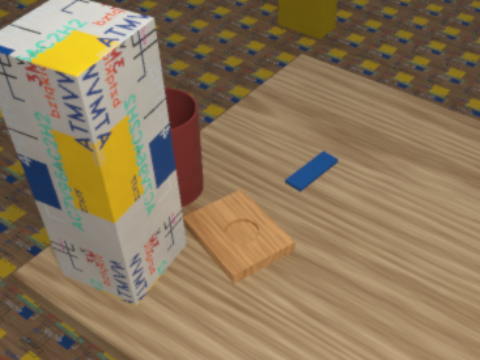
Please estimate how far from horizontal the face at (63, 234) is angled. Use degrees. 90
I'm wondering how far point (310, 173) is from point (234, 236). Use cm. 13.1
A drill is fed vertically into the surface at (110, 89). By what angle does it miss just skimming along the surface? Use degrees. 0
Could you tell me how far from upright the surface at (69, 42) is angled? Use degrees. 90
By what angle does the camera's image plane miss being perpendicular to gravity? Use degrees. 48
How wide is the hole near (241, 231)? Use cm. 3.5
